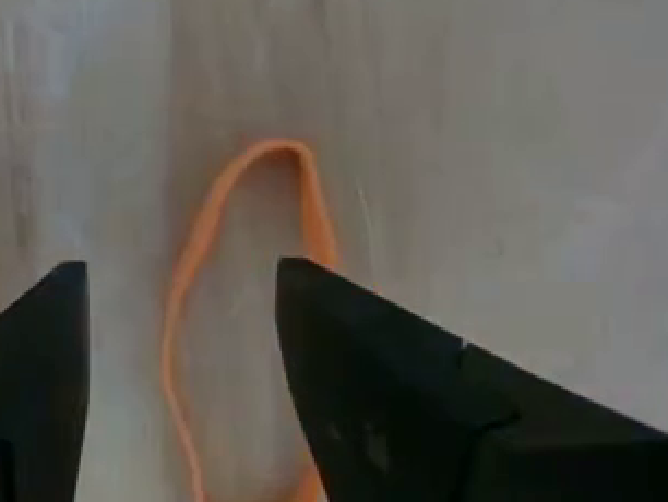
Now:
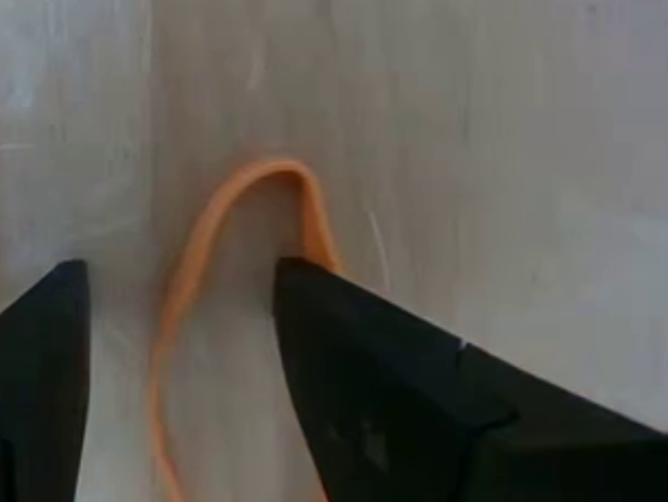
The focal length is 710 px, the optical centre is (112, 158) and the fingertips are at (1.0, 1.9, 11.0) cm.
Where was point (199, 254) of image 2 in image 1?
[207, 227]
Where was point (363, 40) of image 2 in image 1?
[351, 37]
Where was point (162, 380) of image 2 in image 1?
[175, 352]
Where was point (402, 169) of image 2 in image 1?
[384, 150]
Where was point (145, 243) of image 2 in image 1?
[160, 214]
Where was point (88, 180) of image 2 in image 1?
[112, 157]
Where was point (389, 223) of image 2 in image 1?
[373, 198]
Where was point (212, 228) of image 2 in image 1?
[221, 200]
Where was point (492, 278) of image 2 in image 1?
[459, 249]
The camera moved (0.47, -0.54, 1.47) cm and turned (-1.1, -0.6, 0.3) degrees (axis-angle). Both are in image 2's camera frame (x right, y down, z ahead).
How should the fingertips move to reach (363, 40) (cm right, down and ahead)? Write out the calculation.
Same point in image 1: (351, 37)
Lens distortion: small
Without the rotation = (351, 37) rotated by (1.1, 0.6, -0.3) degrees = (359, 21)
Shift in y = 21 − 40 = -19 px
Pixels from centre = 21 − 158 = -137 px
Depth = (focal length × move down − pixels from centre × move ahead) ÷ shift = (710 × (-0.54) − (-137) × 1.47) ÷ (-19) = (-383.4 − (-201.39)) ÷ (-19) = -182.01 ÷ (-19) = 9.6 cm
Right of the camera = (x − centre x) × depth ÷ focal length = (363 − 112) × 9.6 ÷ 710 = 3.4 cm
Down from the camera = (y − centre y) × depth ÷ focal length = (40 − 158) × 9.6 ÷ 710 = -1.6 cm
Offset = (right, down, depth) − fingertips = (3.4, -1.6, 9.6) − (1.0, 1.9, 11.0) = (2.4, -3.5, -1.4) cm
Between the fingers? no
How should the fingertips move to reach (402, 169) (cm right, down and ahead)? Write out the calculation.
Same point in image 1: (384, 150)
Lens distortion: small
Without the rotation = (384, 150) rotated by (1.1, 0.6, -0.3) degrees = (393, 135)
Shift in y = 135 − 169 = -34 px
Pixels from centre = 135 − 158 = -23 px
Depth = (focal length × move down − pixels from centre × move ahead) ÷ shift = (710 × (-0.54) − (-23) × 1.47) ÷ (-34) = (-383.4 − (-33.81)) ÷ (-34) = -349.59 ÷ (-34) = 10.3 cm
Right of the camera = (x − centre x) × depth ÷ focal length = (402 − 112) × 10.3 ÷ 710 = 4.2 cm
Down from the camera = (y − centre y) × depth ÷ focal length = (169 − 158) × 10.3 ÷ 710 = 0.2 cm
Offset = (right, down, depth) − fingertips = (4.2, 0.2, 10.3) − (1.0, 1.9, 11.0) = (3.2, -1.7, -0.7) cm
Between the fingers? no
